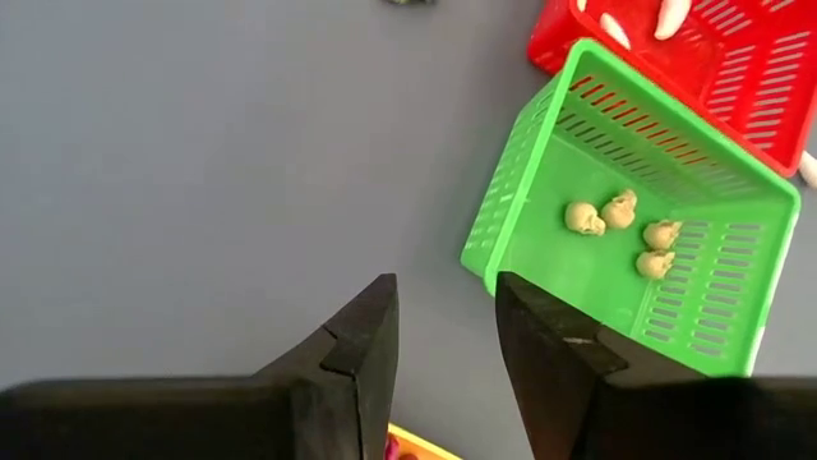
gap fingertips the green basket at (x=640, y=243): 7.4 in
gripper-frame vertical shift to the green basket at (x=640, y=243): 1.5 in down
